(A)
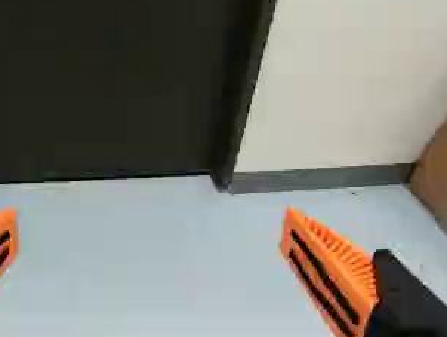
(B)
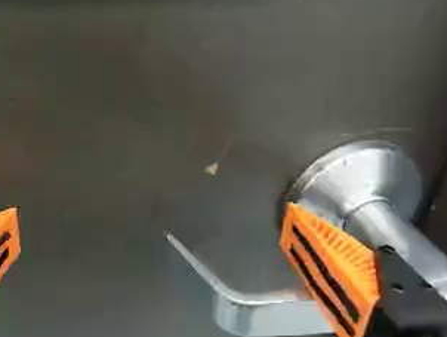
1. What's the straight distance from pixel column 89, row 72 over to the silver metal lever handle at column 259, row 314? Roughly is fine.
0.2 m
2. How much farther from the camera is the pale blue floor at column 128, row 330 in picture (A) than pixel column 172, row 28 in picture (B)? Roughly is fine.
0.8 m
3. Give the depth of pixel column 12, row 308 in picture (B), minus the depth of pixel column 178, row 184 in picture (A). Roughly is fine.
-1.1 m
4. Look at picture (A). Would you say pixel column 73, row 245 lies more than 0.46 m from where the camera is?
yes
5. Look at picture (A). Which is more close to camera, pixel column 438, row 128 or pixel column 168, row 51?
pixel column 168, row 51
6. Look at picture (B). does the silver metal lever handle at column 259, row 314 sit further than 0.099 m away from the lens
yes
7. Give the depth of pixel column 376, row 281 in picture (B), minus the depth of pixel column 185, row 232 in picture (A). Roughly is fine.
-1.1 m
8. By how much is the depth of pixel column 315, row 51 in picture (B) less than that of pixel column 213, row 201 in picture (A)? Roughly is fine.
1.1 m
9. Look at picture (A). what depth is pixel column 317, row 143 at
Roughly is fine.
1.3 m
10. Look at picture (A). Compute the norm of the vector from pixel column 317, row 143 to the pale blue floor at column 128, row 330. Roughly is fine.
0.8 m
